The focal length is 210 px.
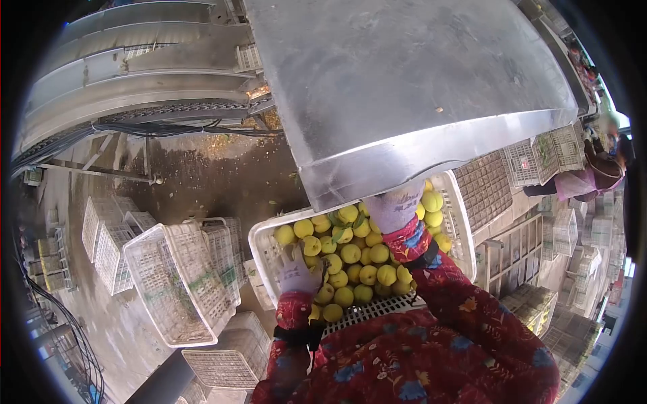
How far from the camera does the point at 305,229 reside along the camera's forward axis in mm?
610

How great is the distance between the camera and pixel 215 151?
150.7cm

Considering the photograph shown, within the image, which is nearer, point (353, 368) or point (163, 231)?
point (353, 368)

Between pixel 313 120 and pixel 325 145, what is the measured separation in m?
0.02

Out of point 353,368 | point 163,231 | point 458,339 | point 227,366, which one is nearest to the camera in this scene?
point 458,339

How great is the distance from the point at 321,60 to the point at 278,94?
0.05m

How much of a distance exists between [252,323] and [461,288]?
1.58m

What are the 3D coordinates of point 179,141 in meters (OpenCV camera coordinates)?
(-1.408, -0.670, 1.558)

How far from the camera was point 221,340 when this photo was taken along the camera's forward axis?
42.83 inches

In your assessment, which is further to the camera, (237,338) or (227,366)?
(237,338)

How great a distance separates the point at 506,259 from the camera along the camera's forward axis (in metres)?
1.40

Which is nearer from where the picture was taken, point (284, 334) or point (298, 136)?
point (298, 136)

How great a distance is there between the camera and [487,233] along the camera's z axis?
51.17 inches

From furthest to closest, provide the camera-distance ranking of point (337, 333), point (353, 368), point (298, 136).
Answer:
1. point (337, 333)
2. point (353, 368)
3. point (298, 136)

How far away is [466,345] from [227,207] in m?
1.66

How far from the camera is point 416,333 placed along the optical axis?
0.28 meters

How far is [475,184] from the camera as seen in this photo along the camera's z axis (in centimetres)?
75.6

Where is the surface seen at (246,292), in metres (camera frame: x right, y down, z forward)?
(-0.707, 0.734, 1.660)

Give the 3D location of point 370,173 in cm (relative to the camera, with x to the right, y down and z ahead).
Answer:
(3.5, -3.0, 16.0)

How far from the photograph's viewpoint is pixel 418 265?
0.31 meters

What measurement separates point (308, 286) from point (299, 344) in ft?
0.42

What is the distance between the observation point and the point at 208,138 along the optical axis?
1.51m

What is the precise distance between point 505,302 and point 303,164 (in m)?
2.32
